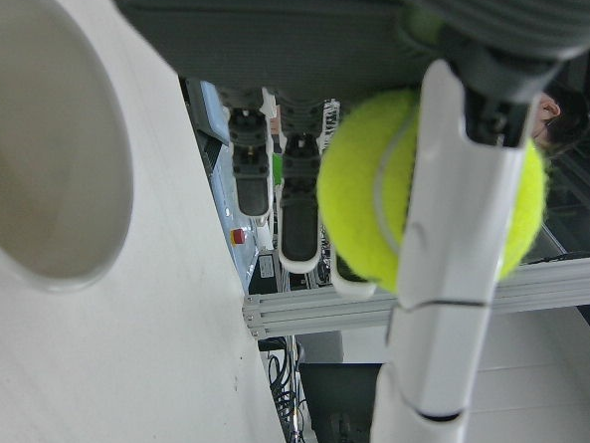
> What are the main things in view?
Robot hand, tennis ball, white cup or bowl, white table, metal frame, cables, part of a person
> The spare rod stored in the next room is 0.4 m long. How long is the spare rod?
0.4 m
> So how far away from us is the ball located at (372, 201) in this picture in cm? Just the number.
9.7
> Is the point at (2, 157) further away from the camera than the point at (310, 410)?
no
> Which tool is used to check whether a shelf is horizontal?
A spirit level
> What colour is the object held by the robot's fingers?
Bright yellow-green
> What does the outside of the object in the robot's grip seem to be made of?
It seems to be covered in fuzzy felt.
